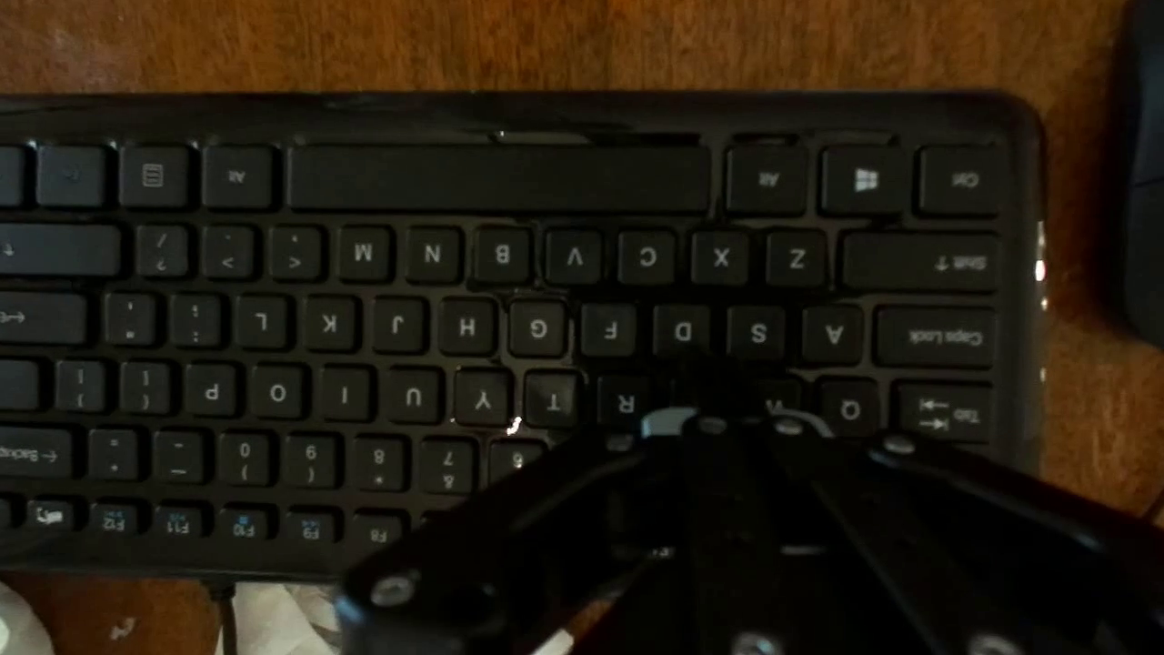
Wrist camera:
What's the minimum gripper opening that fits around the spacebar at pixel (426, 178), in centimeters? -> Around 1.7cm across.
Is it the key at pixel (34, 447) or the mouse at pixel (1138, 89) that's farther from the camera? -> The key is further.
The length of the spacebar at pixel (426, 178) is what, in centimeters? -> It's 11.1cm long.
